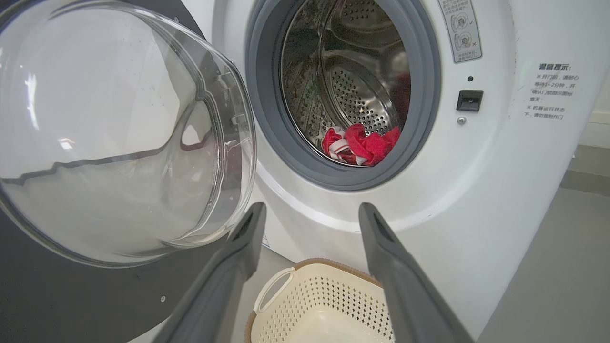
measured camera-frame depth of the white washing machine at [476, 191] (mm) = 268
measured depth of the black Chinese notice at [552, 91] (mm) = 191
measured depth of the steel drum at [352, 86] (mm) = 703
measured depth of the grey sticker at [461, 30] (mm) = 225
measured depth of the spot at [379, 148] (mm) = 421
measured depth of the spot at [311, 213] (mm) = 498
